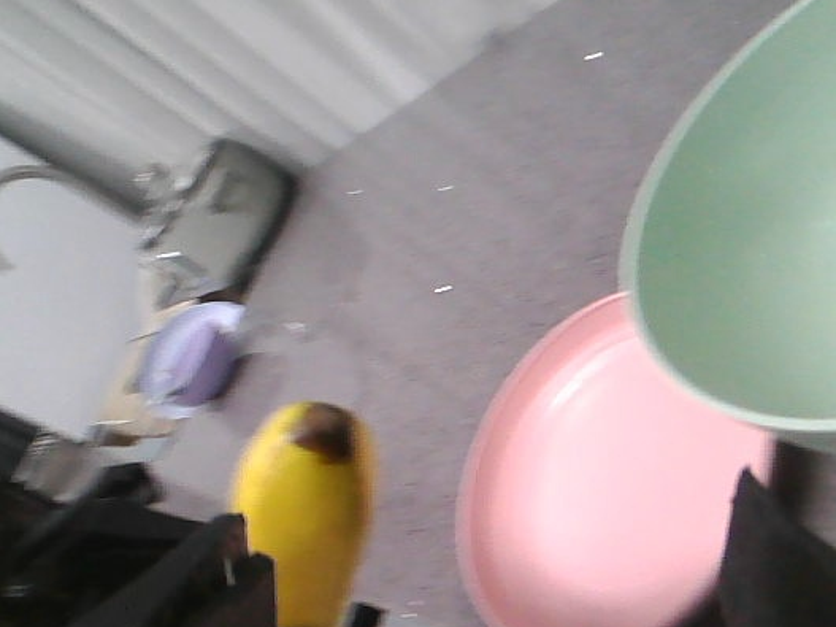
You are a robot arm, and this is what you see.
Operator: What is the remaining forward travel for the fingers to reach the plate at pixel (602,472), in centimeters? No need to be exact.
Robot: 26 cm from the fingertips.
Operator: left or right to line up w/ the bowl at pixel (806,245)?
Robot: Hmm, right.
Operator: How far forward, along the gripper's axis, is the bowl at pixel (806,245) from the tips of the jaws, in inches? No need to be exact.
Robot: 9 in ahead.
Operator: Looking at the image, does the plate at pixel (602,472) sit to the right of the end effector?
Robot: yes
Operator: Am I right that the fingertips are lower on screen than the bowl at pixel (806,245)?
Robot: Yes.
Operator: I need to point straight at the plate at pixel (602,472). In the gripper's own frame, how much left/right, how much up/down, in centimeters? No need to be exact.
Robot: Shift 6 cm to the right and 13 cm down.
